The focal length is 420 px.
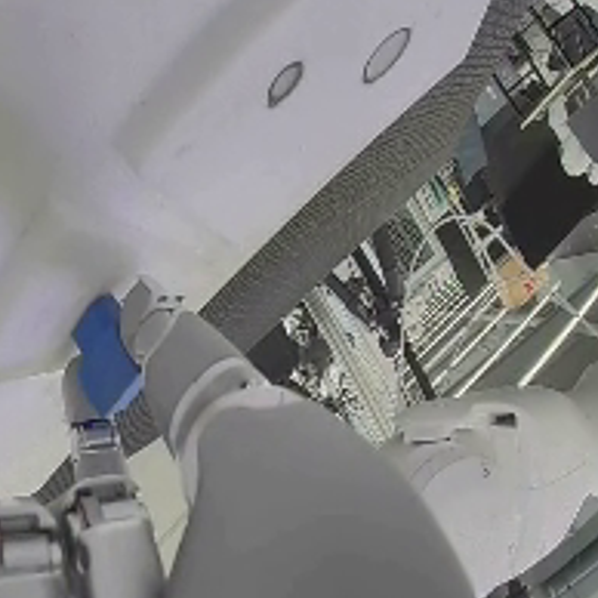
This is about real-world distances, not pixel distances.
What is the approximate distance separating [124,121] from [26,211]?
1.05 inches

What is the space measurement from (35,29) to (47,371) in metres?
0.12

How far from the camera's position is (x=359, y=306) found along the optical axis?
0.80 metres

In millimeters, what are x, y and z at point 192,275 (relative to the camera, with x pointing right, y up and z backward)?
(-47, 9, -186)

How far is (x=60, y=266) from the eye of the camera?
103 millimetres

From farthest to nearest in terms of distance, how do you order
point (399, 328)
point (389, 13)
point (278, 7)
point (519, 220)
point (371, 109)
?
1. point (519, 220)
2. point (399, 328)
3. point (371, 109)
4. point (389, 13)
5. point (278, 7)

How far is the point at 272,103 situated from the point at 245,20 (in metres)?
0.03

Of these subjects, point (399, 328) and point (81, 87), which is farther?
point (399, 328)

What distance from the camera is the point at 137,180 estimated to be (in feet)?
0.34

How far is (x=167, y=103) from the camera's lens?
91mm

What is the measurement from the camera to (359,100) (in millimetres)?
165

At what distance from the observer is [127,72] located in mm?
78

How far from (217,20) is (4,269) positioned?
0.07 m

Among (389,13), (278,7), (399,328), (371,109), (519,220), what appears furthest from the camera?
(519,220)

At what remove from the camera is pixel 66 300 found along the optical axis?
0.12 meters

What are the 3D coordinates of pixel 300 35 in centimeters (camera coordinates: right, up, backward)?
(0.3, 5.4, -10.4)

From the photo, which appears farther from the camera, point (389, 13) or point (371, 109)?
point (371, 109)

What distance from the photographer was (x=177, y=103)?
0.304 feet

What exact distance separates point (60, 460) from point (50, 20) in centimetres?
28.6

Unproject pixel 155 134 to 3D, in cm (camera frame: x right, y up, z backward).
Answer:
(-3.2, 3.2, -9.4)

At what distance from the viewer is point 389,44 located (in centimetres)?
14.3

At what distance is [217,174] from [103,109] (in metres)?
0.05

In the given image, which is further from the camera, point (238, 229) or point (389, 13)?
point (238, 229)
